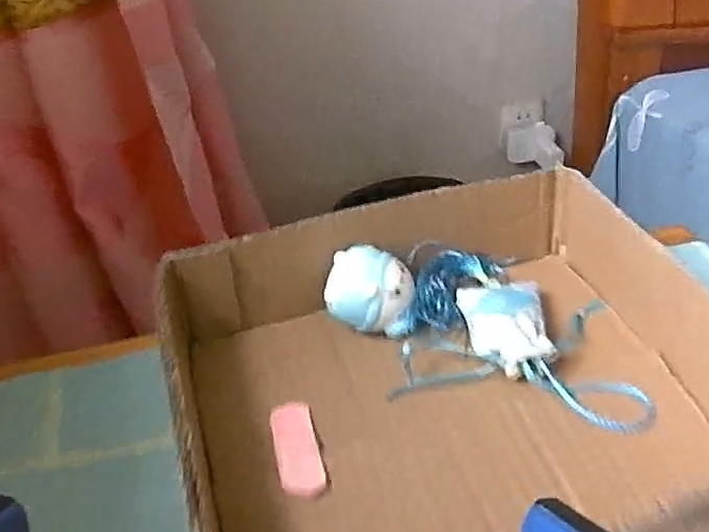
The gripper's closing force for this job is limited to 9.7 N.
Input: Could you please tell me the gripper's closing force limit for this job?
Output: 9.7 N
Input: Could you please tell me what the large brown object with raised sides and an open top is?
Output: It is an open cardboard box.
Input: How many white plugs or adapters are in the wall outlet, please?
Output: One
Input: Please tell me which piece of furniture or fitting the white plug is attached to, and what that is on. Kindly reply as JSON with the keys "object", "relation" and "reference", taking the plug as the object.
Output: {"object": "white plug", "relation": "in", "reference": "wall outlet"}
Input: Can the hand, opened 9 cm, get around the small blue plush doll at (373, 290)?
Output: yes
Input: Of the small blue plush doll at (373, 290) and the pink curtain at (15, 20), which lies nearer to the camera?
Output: small blue plush doll
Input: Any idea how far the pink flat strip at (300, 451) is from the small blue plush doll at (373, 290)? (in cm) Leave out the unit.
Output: 9.7
